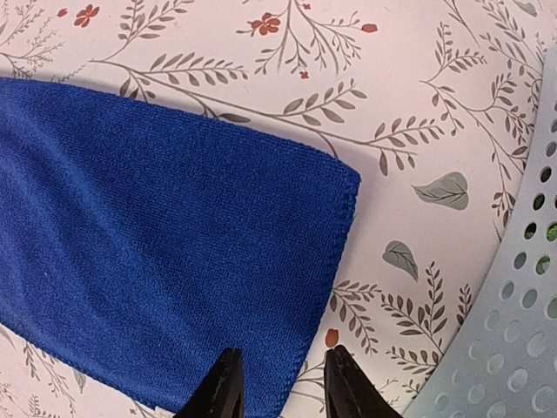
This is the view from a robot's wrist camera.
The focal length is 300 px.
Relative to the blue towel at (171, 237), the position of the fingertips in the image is lower.
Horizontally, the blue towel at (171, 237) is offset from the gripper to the left.
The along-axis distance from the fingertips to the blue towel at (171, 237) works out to 4 cm.
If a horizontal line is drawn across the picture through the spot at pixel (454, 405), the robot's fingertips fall above it.
